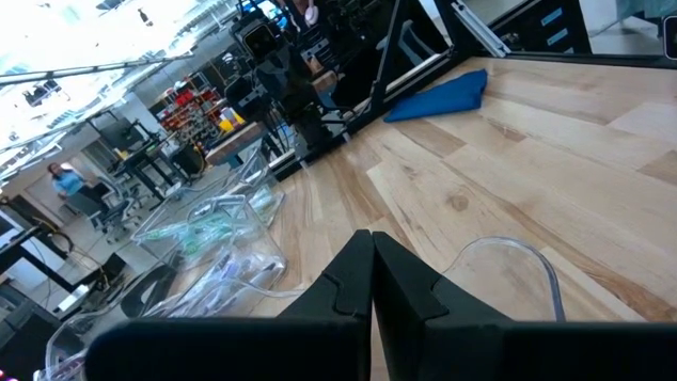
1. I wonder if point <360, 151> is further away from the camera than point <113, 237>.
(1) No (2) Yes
1
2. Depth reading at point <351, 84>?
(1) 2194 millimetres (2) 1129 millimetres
1
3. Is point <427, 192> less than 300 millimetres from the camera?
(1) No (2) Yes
1
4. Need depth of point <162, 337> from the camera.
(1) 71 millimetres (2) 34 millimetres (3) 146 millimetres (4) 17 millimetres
2
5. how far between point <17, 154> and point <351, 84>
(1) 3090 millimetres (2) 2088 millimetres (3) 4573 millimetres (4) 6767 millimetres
3
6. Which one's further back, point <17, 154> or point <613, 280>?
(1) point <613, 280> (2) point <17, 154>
2
